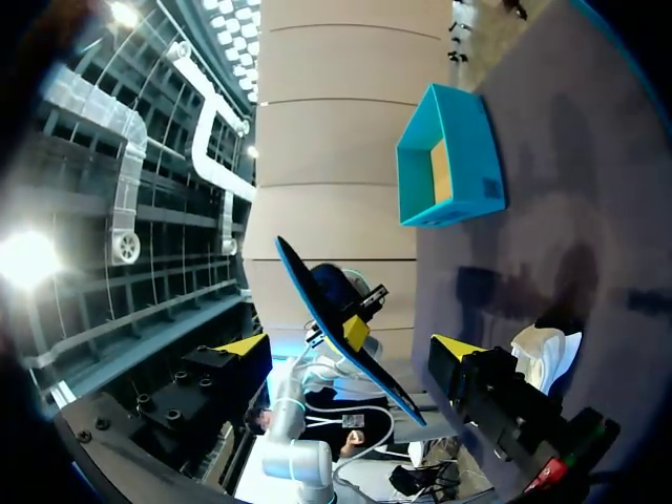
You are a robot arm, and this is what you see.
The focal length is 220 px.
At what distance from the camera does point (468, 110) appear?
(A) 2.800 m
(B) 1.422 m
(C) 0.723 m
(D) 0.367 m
(D) 0.367 m
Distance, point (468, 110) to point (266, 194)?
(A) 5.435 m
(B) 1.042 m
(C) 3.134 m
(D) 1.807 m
(D) 1.807 m
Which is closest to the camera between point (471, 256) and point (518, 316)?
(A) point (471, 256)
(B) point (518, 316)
(B) point (518, 316)
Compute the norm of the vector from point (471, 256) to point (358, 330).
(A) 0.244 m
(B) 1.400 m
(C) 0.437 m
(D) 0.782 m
(C) 0.437 m
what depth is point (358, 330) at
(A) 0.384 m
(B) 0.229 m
(B) 0.229 m
